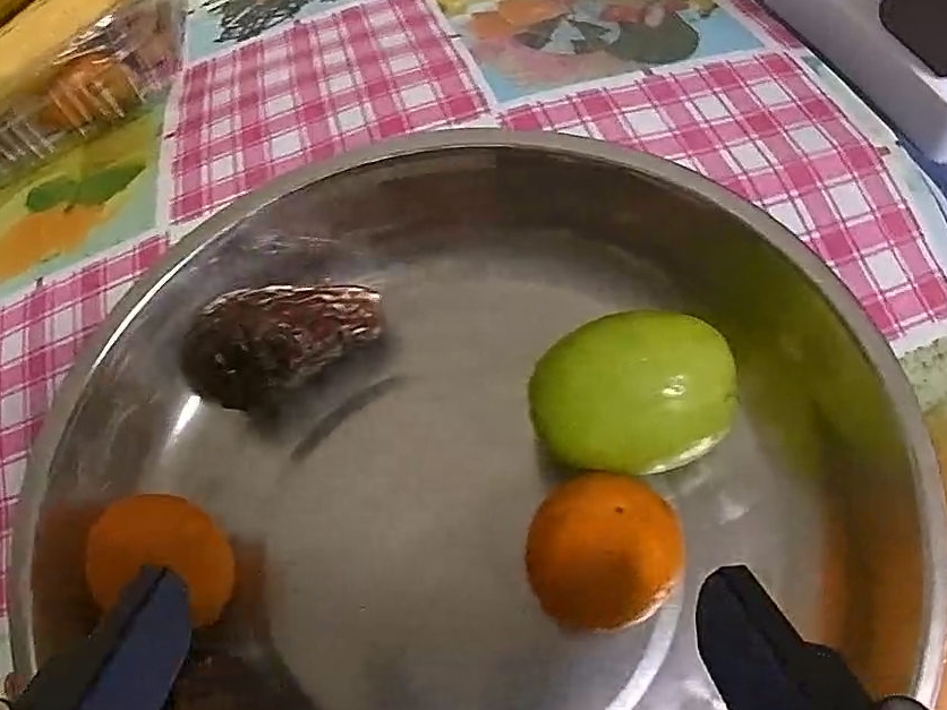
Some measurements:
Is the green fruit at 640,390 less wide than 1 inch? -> no
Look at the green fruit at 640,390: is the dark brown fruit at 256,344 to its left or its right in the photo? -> left
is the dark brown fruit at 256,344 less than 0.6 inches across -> no
